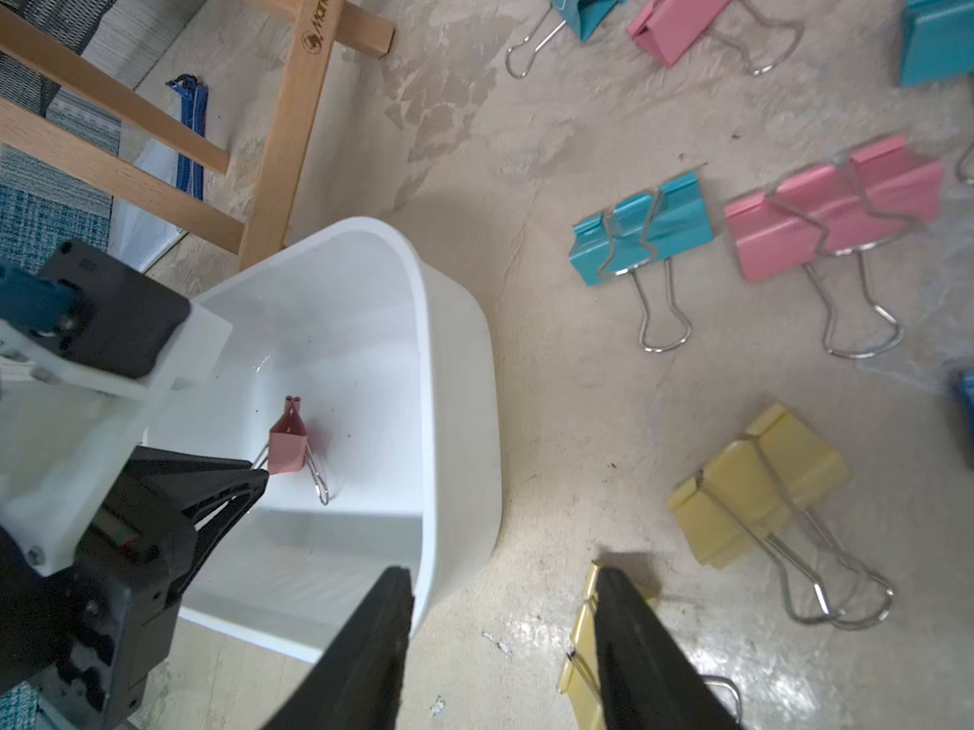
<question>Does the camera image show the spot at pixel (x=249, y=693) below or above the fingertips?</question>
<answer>below</answer>
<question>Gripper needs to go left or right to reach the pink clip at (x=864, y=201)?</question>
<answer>right</answer>
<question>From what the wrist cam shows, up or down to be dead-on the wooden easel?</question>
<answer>up</answer>
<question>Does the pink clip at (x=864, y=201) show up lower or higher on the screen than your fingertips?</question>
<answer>higher</answer>
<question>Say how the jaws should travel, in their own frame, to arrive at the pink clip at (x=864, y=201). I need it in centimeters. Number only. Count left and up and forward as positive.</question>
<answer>-10.6, 7.3, 6.6</answer>
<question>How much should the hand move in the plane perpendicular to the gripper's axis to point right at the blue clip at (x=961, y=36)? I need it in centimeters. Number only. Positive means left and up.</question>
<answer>-13.1, 11.3</answer>
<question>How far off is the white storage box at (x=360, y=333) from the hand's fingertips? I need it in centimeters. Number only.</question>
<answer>20.1</answer>
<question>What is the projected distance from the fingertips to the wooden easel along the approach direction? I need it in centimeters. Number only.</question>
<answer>22.5</answer>
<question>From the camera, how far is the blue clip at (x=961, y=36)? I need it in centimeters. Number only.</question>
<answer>11.7</answer>
